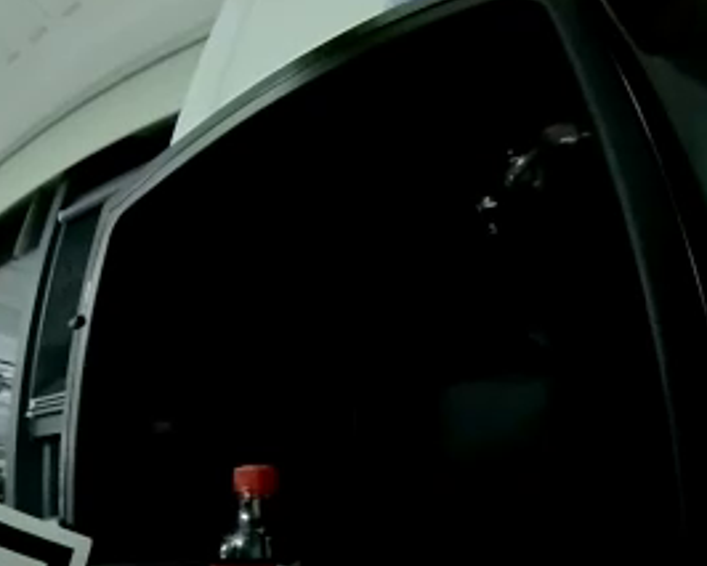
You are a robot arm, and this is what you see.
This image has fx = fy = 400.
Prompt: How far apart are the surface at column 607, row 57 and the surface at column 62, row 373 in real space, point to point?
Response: It's about 1.61m.

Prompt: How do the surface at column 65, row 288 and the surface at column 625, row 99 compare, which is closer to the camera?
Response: The surface at column 625, row 99, by the look of it.

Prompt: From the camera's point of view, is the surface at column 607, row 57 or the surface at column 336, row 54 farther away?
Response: My answer is the surface at column 336, row 54.

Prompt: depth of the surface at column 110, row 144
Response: It's roughly 1.57m from the lens.

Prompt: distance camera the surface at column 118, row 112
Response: Close to 1.68m.

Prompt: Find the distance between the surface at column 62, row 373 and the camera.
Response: Estimated at 1.26m.

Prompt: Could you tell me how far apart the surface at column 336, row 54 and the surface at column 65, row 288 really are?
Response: My estimate is 1.63m.

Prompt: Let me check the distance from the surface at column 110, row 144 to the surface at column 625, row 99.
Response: I'd say 1.87m.

